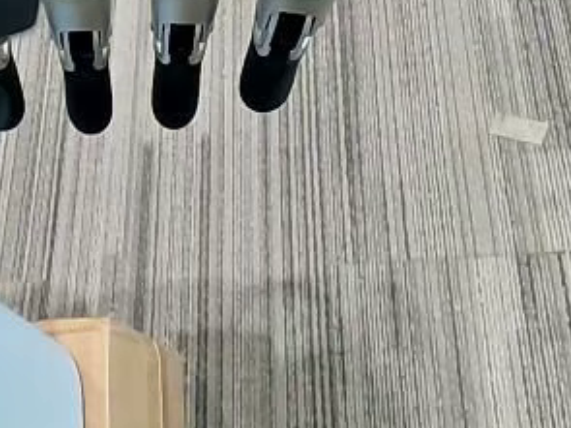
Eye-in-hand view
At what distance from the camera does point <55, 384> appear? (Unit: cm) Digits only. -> 33.4
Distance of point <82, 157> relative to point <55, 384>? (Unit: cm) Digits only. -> 37.9
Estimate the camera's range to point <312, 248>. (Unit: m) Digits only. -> 0.603
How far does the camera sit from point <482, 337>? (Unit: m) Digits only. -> 0.570
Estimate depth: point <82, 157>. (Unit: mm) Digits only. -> 662
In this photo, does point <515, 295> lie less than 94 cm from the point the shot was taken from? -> Yes
